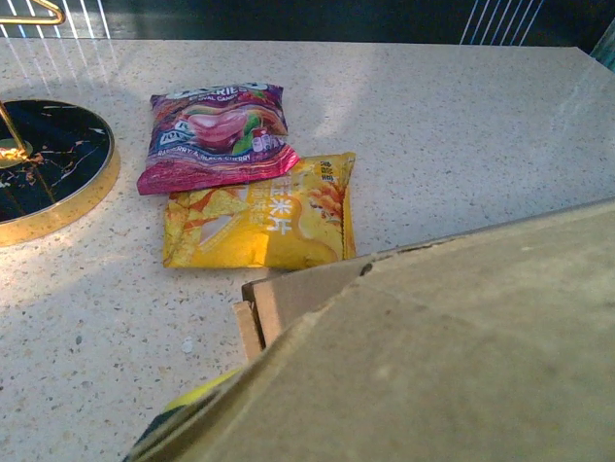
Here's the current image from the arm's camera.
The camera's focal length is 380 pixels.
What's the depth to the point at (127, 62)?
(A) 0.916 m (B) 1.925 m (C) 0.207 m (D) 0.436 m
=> D
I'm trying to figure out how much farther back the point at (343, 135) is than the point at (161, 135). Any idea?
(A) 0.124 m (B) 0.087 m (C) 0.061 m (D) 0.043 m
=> B
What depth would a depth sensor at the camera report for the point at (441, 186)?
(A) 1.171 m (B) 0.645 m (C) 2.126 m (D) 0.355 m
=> D
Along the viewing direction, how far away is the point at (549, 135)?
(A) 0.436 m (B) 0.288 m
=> A
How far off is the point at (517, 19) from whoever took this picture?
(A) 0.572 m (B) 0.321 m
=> A
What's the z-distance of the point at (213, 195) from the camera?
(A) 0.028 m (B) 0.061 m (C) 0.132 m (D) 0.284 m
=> D
